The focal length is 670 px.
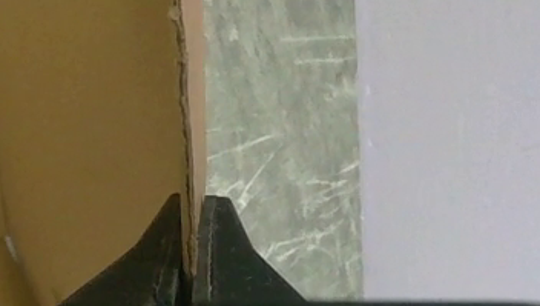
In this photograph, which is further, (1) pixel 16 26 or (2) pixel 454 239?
(2) pixel 454 239

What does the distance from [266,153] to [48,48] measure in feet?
0.81

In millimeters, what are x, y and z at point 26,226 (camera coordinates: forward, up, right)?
(303, -34, -113)

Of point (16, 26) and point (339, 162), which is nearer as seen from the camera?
point (16, 26)

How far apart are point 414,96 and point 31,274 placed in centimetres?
32.6

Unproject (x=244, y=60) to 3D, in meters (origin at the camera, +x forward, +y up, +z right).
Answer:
(0.435, 0.061, -0.017)

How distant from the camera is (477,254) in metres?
0.55

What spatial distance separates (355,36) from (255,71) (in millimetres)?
116

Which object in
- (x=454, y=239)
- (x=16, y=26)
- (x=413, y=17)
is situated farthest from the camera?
(x=454, y=239)

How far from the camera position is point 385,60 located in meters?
0.53

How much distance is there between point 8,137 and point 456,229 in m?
0.38

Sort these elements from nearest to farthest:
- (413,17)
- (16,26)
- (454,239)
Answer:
(16,26), (413,17), (454,239)

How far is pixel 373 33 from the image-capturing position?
20.60 inches

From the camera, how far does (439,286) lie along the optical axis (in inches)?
23.28

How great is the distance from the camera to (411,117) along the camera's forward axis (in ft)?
1.76

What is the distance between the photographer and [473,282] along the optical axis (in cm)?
56.6

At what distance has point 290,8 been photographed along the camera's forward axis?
0.46 meters

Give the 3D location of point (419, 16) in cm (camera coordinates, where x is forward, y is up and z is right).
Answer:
(49.2, 10.0, 10.9)

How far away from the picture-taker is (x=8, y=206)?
0.31 meters

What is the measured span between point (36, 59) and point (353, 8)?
311 mm

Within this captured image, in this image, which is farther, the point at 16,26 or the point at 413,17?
the point at 413,17

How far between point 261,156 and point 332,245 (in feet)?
0.49

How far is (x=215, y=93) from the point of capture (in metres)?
0.42
